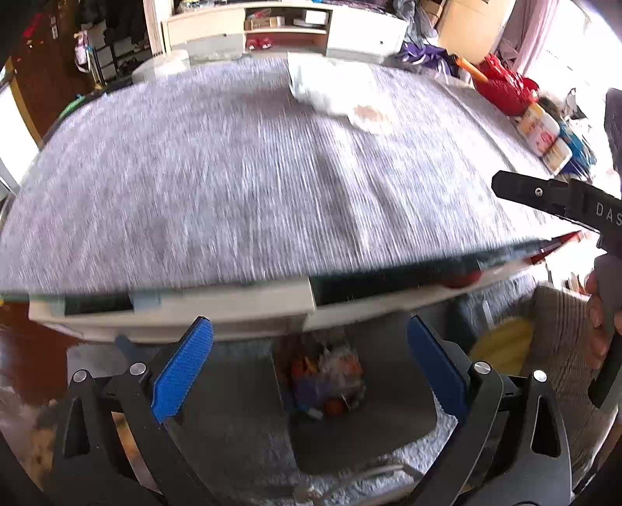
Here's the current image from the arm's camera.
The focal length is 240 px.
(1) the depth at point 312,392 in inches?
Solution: about 16.5 inches
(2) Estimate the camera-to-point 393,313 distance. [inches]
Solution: about 11.8 inches
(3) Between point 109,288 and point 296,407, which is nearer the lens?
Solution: point 109,288
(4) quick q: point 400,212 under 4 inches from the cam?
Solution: nope
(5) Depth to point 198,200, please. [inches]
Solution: about 6.4 inches
